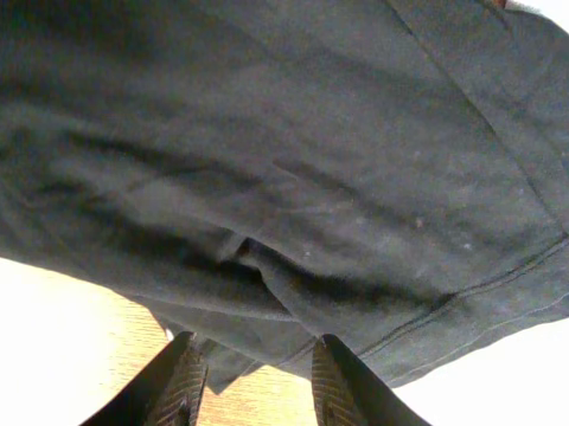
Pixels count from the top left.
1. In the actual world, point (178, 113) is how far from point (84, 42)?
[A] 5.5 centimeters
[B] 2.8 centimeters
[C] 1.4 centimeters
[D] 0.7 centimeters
[A] 5.5 centimeters
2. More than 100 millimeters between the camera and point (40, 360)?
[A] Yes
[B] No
[A] Yes
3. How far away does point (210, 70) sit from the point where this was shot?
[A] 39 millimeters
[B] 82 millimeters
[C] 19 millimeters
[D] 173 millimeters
[D] 173 millimeters
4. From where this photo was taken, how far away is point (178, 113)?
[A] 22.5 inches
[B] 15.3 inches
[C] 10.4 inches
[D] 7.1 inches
[D] 7.1 inches
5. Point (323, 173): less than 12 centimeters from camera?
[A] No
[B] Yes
[A] No
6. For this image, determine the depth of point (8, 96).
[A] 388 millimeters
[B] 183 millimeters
[B] 183 millimeters
